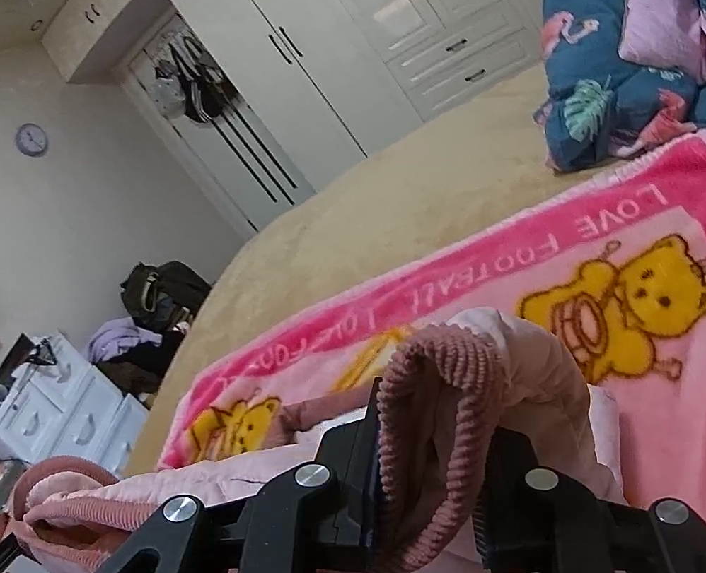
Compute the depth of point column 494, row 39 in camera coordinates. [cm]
206.5 centimeters
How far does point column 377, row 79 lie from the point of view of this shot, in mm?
2286 millimeters
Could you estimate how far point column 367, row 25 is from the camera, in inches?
83.3 inches
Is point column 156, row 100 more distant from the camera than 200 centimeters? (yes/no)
Yes
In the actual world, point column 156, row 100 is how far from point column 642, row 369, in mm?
3606 millimeters
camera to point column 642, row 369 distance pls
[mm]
308 millimeters
